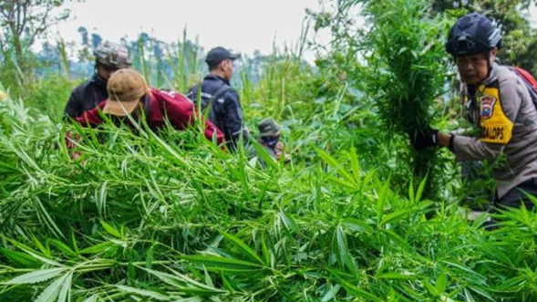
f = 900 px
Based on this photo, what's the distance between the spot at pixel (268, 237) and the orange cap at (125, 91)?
Roughly 5.6ft.
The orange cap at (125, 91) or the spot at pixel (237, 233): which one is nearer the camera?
The spot at pixel (237, 233), I think.
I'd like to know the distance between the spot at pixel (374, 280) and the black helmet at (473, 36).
About 6.2ft apart.
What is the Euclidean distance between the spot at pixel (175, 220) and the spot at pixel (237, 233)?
0.7ft
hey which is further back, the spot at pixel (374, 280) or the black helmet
The black helmet sits farther back.
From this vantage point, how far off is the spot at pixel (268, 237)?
About 9.6ft.
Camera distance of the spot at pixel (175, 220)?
9.9ft.
